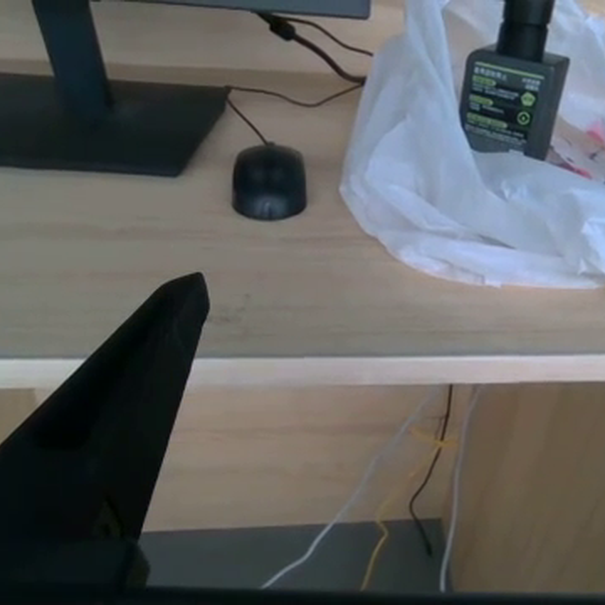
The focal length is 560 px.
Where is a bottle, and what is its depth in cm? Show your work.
Pixel: (516, 76)
Opposite edges: (466, 67), (564, 83)
Size in pixels = √((564 - 466)² + (83 - 67)²) = 99 px
Actual size ≈ 6.7 cm
Depth = focal length · actual size / size in pixels = 560 · 6.7 / 99 = 37.9 cm
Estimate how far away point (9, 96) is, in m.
0.49
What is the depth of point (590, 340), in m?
0.30
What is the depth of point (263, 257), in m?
0.34
